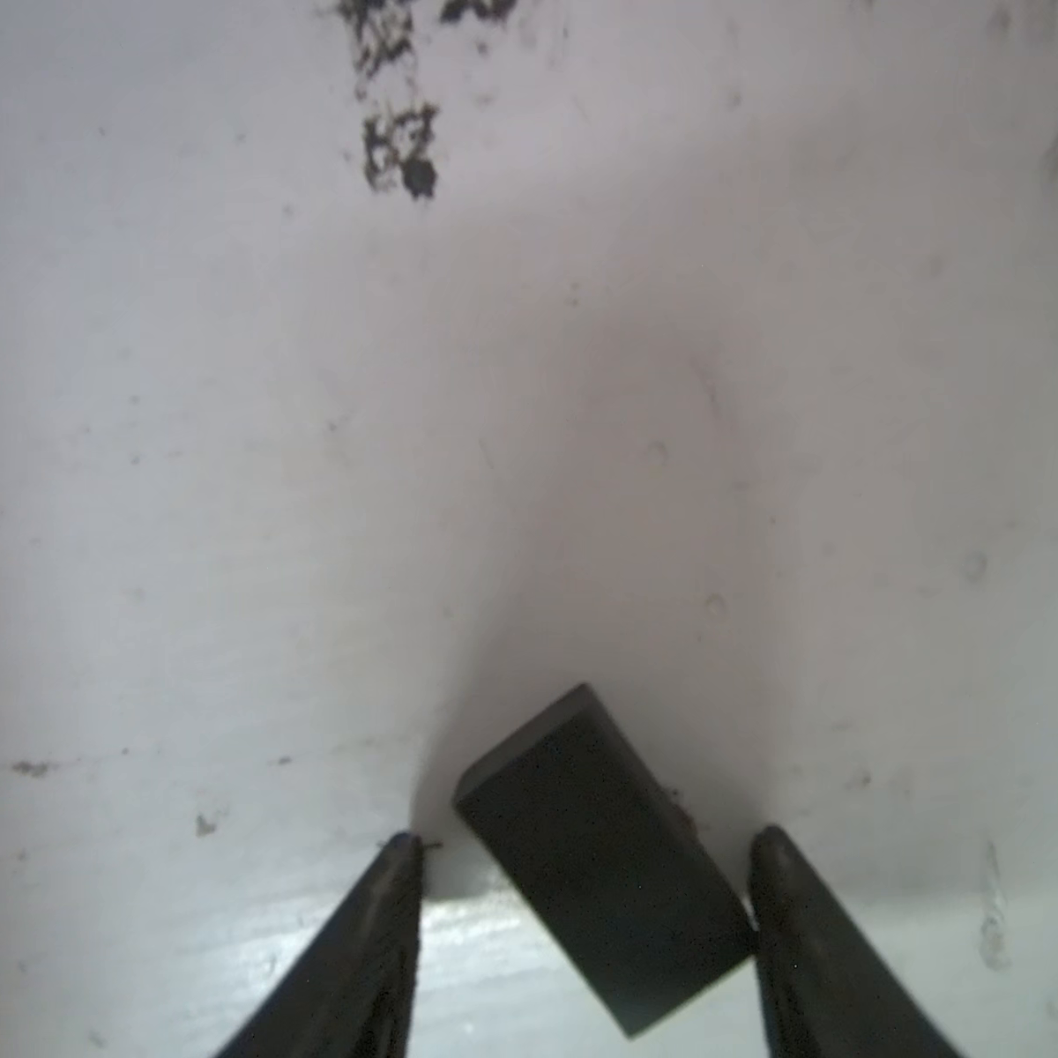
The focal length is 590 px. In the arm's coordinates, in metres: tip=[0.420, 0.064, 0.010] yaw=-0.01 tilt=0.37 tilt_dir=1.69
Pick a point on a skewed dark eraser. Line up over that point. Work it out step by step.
Skewed dark eraser: pixel (598, 869)
Spot straight below the gripper: (589, 863)
Error right in the image ≈ 0.002 m
Error up in the image ≈ 0.004 m
Image right, in the arm's axes = (cos(yaw), sin(yaw)) = (cos(-0.01), sin(-0.01)) = (1.000, -0.010)
Image up, in the arm's axes = (-sin(yaw), cos(yaw)) = (0.010, 1.000)
Move = error right × image right + error up × image up = 0.002 × (1.000, -0.010) + 0.004 × (0.010, 1.000) = (0.002, 0.004) m
New position = tip + move = (0.420, 0.064) + (0.002, 0.004) = (0.422, 0.068) m
Distance to move = √(0.002² + 0.004²) = 0.004 m
Already lined up (within 0.02 m)? 0.004 < 0.02, so yes
